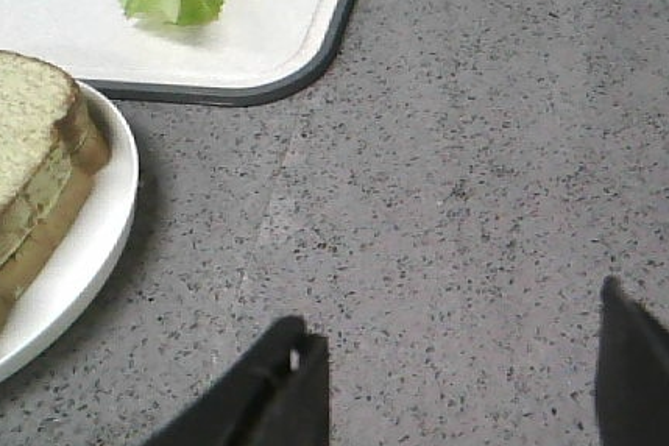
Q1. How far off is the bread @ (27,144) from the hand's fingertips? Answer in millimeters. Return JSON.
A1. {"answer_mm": 266}

